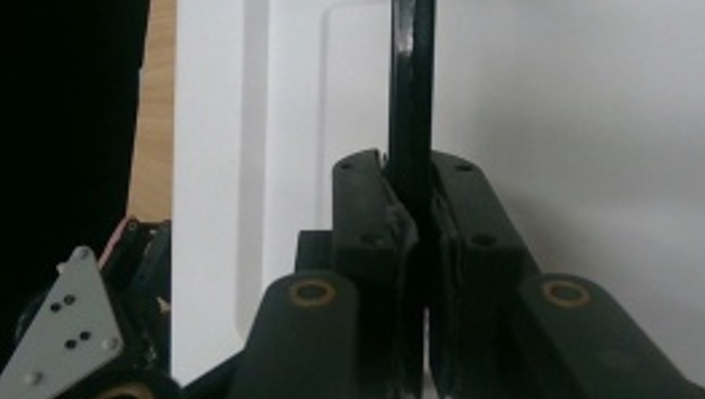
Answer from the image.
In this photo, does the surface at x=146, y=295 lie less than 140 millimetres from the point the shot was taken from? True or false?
false
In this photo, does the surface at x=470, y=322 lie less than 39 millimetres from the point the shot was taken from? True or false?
false
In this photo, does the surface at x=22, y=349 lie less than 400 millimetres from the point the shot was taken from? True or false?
true
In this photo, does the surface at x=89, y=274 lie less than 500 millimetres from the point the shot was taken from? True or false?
true
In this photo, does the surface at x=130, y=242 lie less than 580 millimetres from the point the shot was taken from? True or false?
true
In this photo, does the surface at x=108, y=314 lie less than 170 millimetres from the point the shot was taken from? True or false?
false
